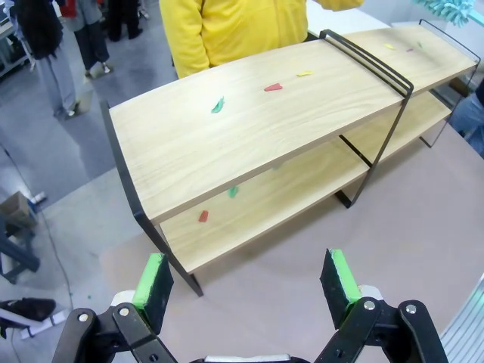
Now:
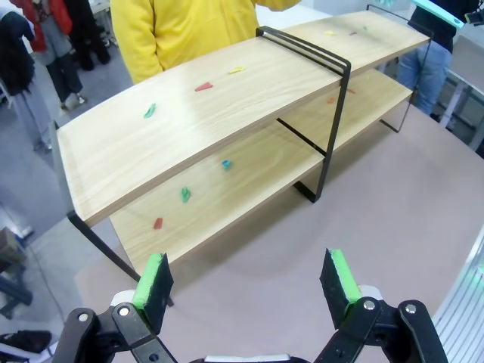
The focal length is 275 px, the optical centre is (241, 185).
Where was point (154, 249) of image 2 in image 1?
[200, 243]
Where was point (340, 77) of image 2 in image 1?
[402, 98]
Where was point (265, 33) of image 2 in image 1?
[327, 36]
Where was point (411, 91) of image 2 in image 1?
[450, 111]
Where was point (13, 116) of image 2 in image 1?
[35, 79]
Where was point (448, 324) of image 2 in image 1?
[452, 338]
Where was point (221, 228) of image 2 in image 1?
[267, 228]
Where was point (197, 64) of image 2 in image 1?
[263, 60]
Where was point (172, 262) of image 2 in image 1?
[217, 257]
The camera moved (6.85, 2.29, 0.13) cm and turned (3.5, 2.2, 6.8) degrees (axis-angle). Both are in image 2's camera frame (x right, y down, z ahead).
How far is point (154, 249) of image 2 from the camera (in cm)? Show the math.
In image 1: (200, 243)
Lens distortion: too large to triangulate
Estimated depth ≈ 42.1 cm
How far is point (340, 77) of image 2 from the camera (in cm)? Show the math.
In image 1: (402, 98)
Lens distortion: too large to triangulate
Estimated depth ≈ 37.5 cm
